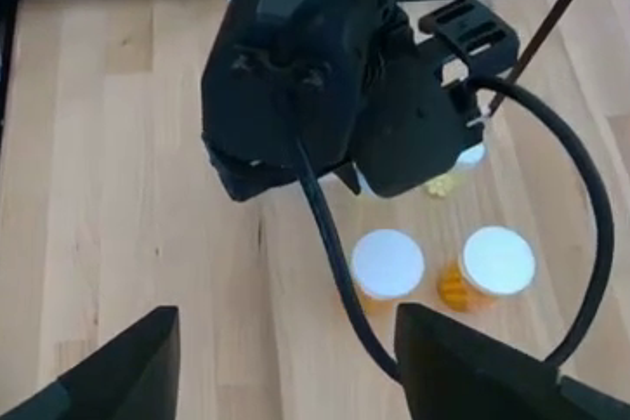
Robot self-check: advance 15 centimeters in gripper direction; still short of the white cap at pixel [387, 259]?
yes
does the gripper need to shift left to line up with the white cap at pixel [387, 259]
no
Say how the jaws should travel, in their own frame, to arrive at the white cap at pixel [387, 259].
right by 8.4 centimeters / down by 8.5 centimeters / forward by 23.3 centimeters
